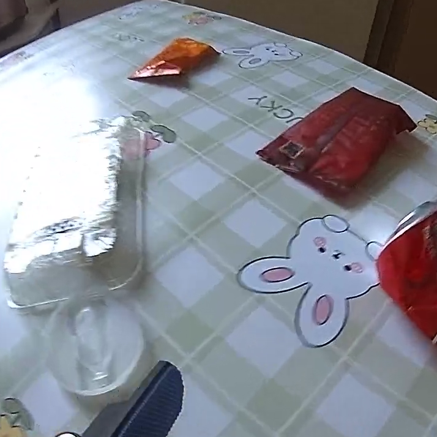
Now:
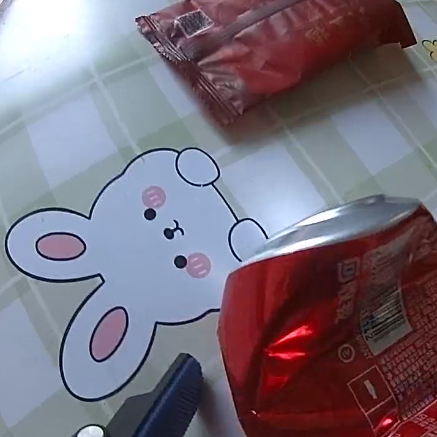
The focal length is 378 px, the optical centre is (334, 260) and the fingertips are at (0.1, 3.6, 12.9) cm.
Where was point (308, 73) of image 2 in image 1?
[370, 162]
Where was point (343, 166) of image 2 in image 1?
[407, 206]
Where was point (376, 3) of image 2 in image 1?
[387, 110]
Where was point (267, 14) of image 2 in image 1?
[333, 135]
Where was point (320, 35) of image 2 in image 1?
[368, 139]
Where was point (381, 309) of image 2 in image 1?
out of view
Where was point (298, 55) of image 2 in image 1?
[362, 154]
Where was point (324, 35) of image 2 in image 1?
[370, 139]
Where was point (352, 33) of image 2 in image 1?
[383, 133]
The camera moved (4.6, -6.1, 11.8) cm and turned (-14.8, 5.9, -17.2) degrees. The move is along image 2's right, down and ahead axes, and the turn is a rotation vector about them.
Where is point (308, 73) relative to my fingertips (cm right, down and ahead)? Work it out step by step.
Same point in image 1: (370, 162)
Lens distortion: too large to triangulate
Depth ≈ 15.8 cm
Right of the camera ≈ -1.2 cm
Down from the camera ≈ -8.6 cm
Offset = (right, down, depth) - fingertips = (-1.2, -8.6, 15.8) - (0.1, 3.6, 12.9) = (-1.3, -12.2, 2.9) cm
Between the fingers? no
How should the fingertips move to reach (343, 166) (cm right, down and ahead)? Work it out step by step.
Same point in image 1: (407, 206)
Lens distortion: small
Without the rotation = (407, 206) rotated by (14.8, -5.9, 17.2) degrees = (399, 124)
Shift in x = 399 - 343 = 56 px
Pixels from centre = 399 - 334 = 65 px
Depth = (focal length * move right - pixels from centre * move ahead) / shift = (378 * 4.6 - 65 * 11.8) / 56 = (1738.8 - 767) / 56 = 971.8 / 56 = 17.4 cm
Right of the camera = (x - centre x) * depth / focal length = (343 - 334) * 17.4 / 378 = 0.4 cm
Down from the camera = (y - centre y) * depth / focal length = (166 - 260) * 17.4 / 378 = -4.3 cm
Offset = (right, down, depth) - fingertips = (0.4, -4.3, 17.4) - (0.1, 3.6, 12.9) = (0.3, -7.9, 4.5) cm
Between the fingers? no
